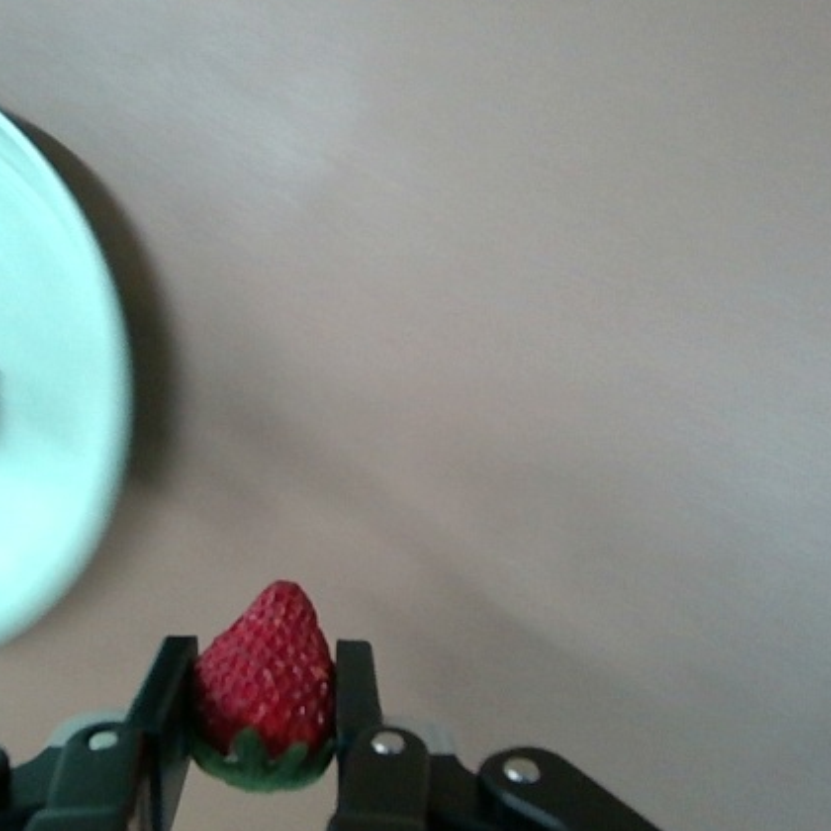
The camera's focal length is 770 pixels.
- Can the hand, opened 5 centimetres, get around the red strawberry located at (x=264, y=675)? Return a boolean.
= True
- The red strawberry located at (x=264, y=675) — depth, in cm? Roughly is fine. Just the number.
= 14
